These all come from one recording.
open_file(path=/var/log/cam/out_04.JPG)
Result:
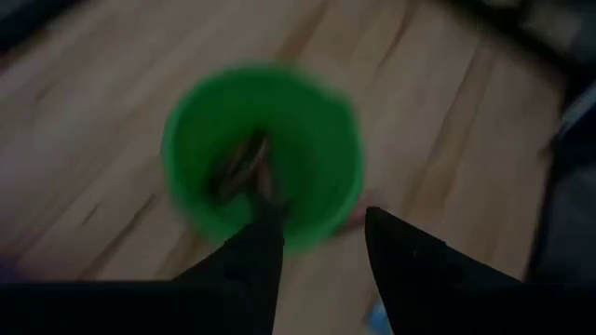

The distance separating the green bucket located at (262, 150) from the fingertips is 9.3 inches.
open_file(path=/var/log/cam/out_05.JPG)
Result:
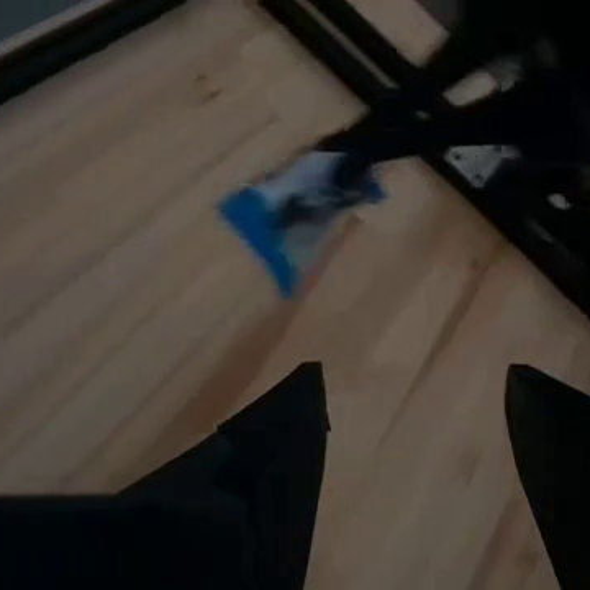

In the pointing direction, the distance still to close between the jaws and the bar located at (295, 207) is 2.1 inches.
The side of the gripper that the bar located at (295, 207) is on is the left.
